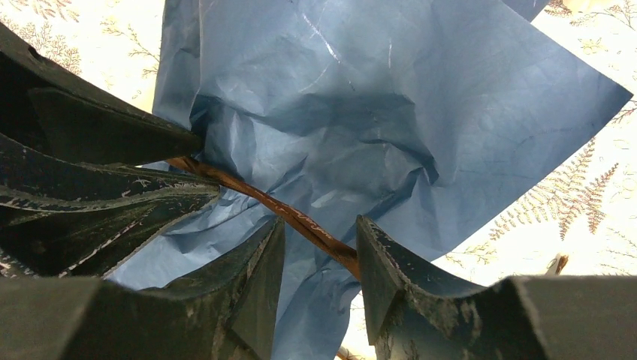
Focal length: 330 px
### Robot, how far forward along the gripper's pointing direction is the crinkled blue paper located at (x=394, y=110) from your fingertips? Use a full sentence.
In the pointing direction, the distance still to close between the jaws and the crinkled blue paper located at (x=394, y=110) is 3.3 cm.

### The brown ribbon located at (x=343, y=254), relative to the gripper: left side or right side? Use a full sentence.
Horizontally, the brown ribbon located at (x=343, y=254) is offset from the gripper to the right.

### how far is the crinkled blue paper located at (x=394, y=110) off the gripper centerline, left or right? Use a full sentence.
Measured left/right from the fingertips, the crinkled blue paper located at (x=394, y=110) sits 3.2 cm to the right.

